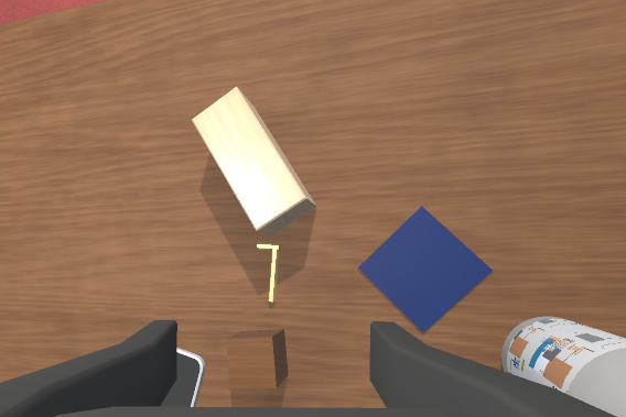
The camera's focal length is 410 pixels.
Question: Left or right of the claw is the cube near (257,359)? Tell me briefly.
Answer: Left, as far as I can tell.

Question: how far is the block near (252,163) in front of gripper along the direction its pointing
Answer in a sentence.
Answer: The block near (252,163) is 199 mm ahead.

Question: Check which is nearer my gripper tips — the hex key near (273,266) or the bottle near (570,361). Answer in a sentence.
Answer: That would be the bottle.

